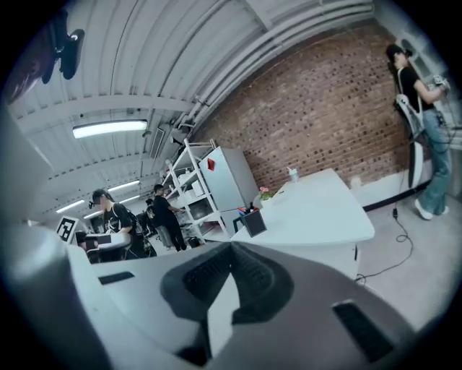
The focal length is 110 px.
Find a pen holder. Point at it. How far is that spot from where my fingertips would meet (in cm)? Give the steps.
Where the fingertips would meet: at (224, 236), depth ≈ 10.7 cm
Pen holder: at (255, 222), depth ≈ 50.1 cm
Forward = object depth − fingertip depth = 50.1 − 10.7 = 39.4 cm
Right of the fingertips ≈ 12.0 cm
Down from the fingertips ≈ 12.6 cm
Distance = √(forward² + right² + down²) = √(39.4² + 12.0² + 12.6²) = 43.1 cm
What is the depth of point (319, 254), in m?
0.254
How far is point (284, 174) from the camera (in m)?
1.538
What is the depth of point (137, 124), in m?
1.322
